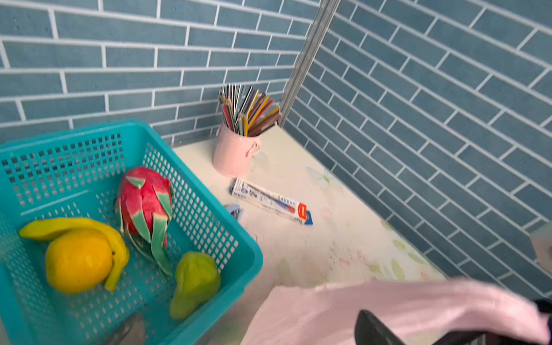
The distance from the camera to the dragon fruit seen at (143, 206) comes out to 35.1 cm.
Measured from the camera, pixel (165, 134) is 58.4 cm away.
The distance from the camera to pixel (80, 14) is 33.0 cm.
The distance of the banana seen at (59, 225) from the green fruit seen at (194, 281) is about 21.7 cm.
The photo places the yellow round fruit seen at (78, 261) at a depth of 27.3 cm.
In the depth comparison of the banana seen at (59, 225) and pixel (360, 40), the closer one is the banana seen at (59, 225).
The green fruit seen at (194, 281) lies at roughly 32.7 cm from the camera.
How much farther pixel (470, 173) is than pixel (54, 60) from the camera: 30.1 cm.
